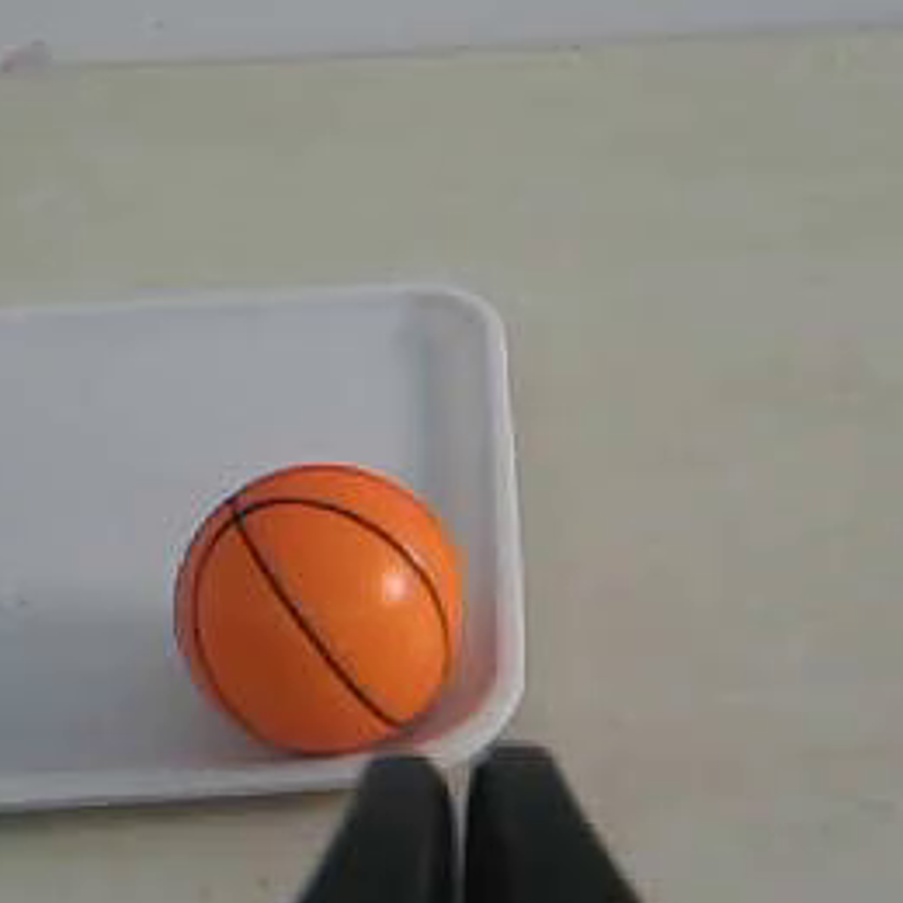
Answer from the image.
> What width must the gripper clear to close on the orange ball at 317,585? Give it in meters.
approximately 0.058 m
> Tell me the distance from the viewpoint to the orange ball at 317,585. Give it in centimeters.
approximately 33.4 cm
